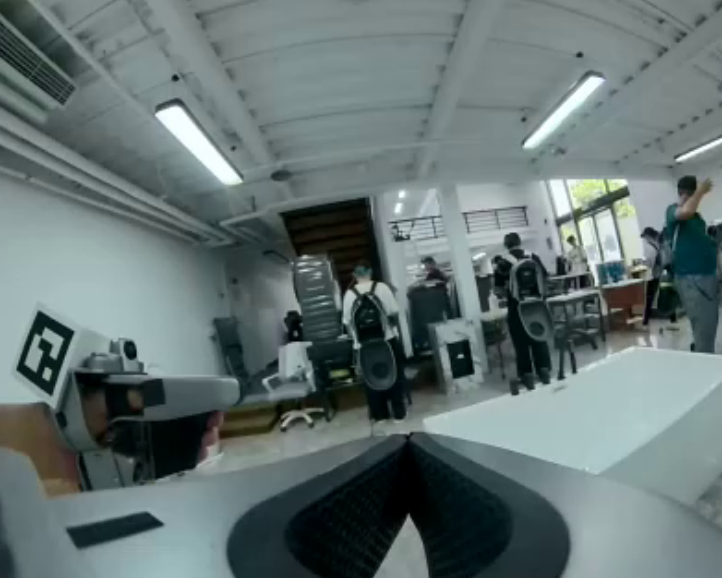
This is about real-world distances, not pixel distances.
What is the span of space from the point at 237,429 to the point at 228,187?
284.9cm

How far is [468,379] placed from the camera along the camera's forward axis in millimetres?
2901

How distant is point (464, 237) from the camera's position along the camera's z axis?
3.484 metres

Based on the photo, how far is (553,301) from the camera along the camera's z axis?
319.8 cm

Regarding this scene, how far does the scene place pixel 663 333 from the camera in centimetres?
244.7

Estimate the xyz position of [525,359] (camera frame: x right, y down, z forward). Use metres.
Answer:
(1.737, 0.760, 2.601)

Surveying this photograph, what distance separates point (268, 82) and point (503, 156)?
306.6 centimetres

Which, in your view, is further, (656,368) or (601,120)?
(601,120)

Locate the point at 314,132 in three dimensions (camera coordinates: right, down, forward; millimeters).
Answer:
(-498, -1553, 2628)

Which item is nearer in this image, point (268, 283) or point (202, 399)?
point (202, 399)

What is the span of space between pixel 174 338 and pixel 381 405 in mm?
2557

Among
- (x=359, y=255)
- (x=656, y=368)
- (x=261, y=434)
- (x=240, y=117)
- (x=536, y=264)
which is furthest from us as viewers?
(x=359, y=255)

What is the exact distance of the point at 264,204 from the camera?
12.667 feet

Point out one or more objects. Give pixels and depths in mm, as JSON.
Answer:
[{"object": "tub", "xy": [636, 421], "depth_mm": 1085}]

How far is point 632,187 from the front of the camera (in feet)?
11.610

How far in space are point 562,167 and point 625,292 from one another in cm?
224.2

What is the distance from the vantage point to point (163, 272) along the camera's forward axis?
328.5 cm

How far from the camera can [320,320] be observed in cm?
371.9
